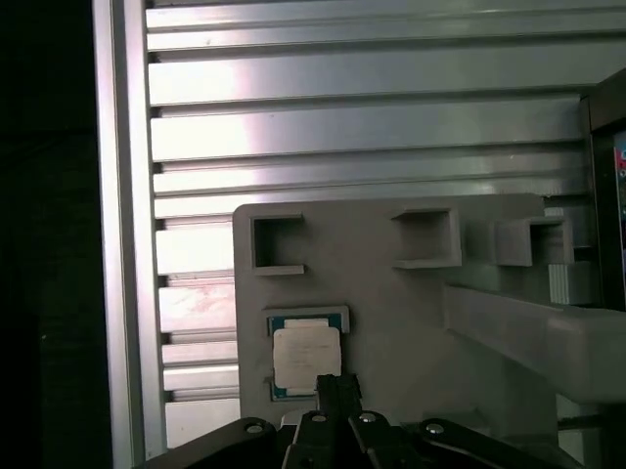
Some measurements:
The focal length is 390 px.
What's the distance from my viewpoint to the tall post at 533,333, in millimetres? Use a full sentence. Along the camera's viewing axis, the tall post at 533,333 is 154 millimetres out.
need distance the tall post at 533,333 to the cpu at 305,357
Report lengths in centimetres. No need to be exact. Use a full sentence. Between the tall post at 533,333 and the cpu at 305,357, the distance is 14 centimetres.
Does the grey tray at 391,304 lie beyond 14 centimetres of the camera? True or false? True.
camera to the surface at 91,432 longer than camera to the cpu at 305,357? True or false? True.
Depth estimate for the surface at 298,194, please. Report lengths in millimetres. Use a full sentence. From where the picture was taken, the surface at 298,194 is about 274 millimetres away.
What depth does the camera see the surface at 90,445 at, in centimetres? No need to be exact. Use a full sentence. The camera is separated from the surface at 90,445 by 108 centimetres.
